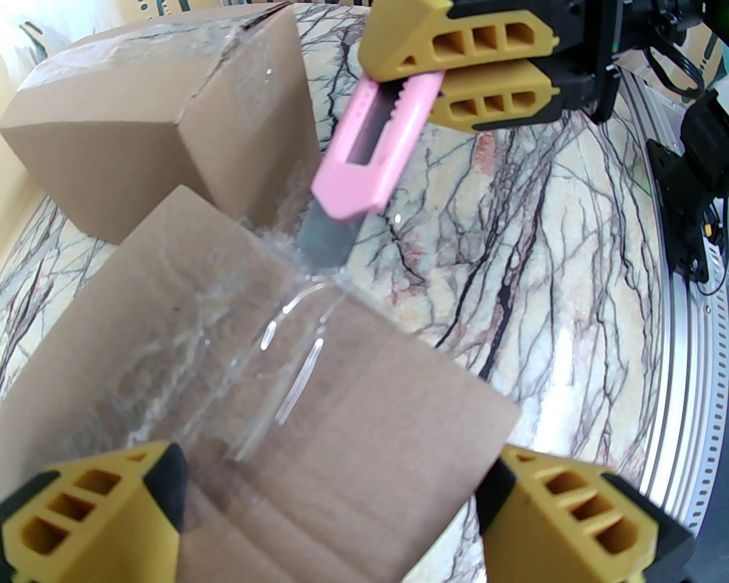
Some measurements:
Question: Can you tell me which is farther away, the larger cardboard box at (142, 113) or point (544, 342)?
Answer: point (544, 342)

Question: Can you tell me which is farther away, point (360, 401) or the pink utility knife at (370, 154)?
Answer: the pink utility knife at (370, 154)

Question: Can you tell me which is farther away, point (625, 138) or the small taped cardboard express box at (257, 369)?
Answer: point (625, 138)

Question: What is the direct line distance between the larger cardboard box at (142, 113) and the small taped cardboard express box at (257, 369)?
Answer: 13.0 cm

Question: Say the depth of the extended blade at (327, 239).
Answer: 10.9 cm

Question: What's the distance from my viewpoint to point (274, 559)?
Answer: 7.4 cm

